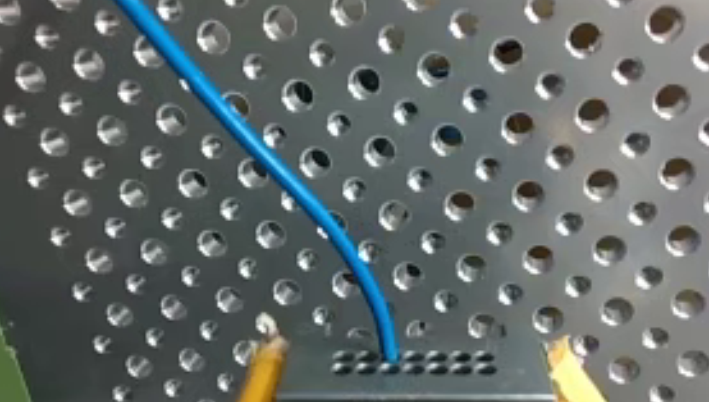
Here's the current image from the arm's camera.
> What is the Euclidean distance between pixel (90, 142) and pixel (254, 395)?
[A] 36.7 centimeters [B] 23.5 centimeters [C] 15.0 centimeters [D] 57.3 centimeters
[C] 15.0 centimeters
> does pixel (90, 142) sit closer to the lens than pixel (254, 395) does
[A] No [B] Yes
[A] No
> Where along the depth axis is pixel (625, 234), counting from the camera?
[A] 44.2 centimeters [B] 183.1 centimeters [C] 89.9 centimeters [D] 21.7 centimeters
[D] 21.7 centimeters
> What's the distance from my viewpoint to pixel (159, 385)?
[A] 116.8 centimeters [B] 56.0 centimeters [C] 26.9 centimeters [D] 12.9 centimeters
[C] 26.9 centimeters
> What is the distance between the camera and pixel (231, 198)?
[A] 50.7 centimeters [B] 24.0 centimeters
[B] 24.0 centimeters
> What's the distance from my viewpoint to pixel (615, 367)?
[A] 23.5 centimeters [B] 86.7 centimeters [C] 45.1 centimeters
[A] 23.5 centimeters
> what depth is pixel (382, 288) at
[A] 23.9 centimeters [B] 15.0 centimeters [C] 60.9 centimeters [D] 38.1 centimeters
[A] 23.9 centimeters
